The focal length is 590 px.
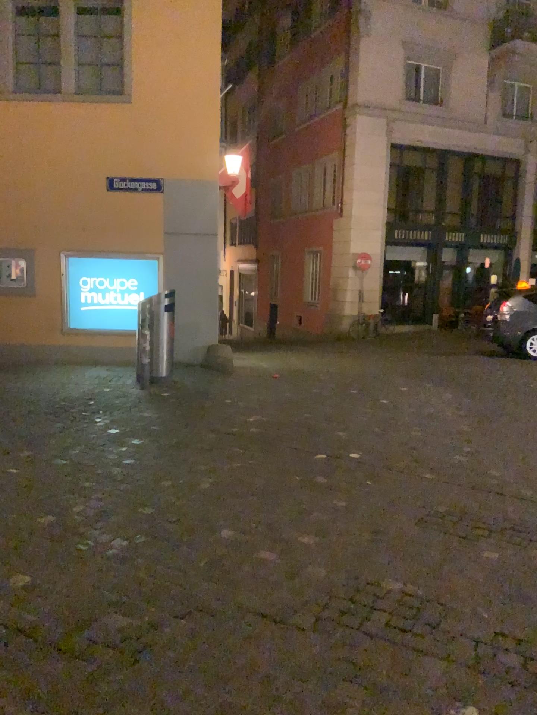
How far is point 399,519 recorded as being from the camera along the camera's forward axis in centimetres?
359

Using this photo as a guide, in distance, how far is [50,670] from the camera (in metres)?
2.23

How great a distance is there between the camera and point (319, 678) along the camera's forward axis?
220cm

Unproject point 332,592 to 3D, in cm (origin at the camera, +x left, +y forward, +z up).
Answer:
(-31, 278, -113)

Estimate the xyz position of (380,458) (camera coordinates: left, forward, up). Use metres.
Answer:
(-0.90, 4.75, -0.87)

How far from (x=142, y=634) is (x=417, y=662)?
1104mm

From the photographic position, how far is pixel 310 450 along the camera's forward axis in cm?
497

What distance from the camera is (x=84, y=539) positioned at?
3.29 m

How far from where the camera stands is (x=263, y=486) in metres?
4.14

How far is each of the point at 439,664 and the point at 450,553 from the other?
95 centimetres

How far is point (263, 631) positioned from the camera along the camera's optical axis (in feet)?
8.13

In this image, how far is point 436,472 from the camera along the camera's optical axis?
4.42 metres

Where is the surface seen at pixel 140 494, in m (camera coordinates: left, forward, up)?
(0.85, 3.96, -0.97)

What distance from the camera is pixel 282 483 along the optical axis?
4207 millimetres

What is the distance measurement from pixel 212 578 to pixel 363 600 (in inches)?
28.8

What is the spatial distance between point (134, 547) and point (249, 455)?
1.74 m
